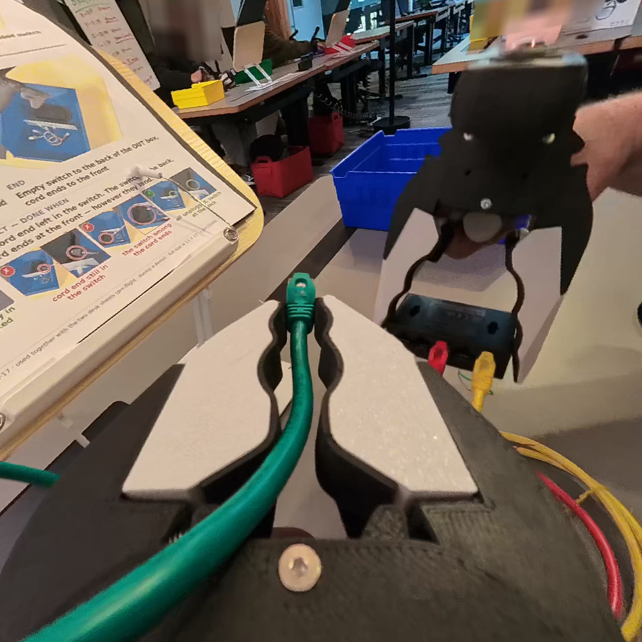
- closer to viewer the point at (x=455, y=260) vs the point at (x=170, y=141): point at (x=170, y=141)
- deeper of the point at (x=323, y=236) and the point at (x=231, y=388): point at (x=323, y=236)
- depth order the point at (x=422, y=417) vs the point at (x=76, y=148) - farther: point at (x=76, y=148)
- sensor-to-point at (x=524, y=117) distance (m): 0.138
